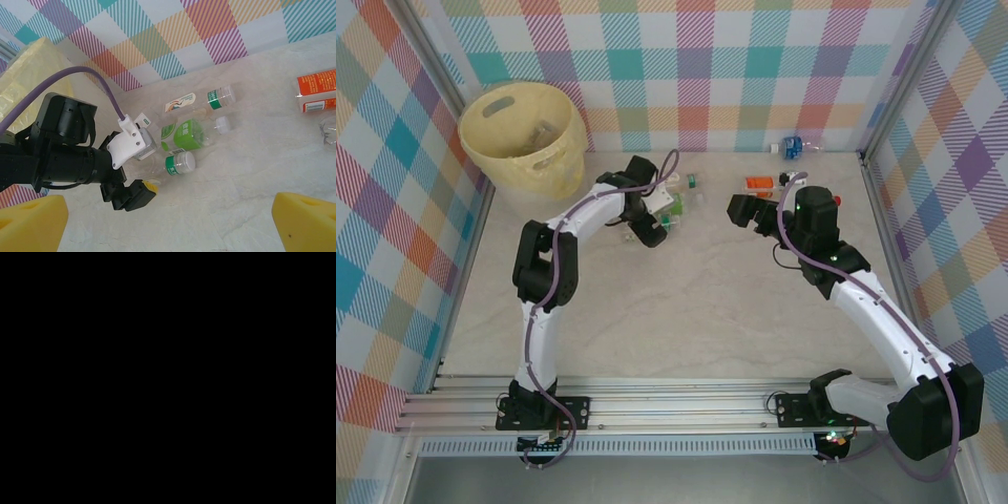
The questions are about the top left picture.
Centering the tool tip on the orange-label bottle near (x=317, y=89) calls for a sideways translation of 22.1 cm right.
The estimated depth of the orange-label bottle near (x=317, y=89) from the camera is 29.9 cm.
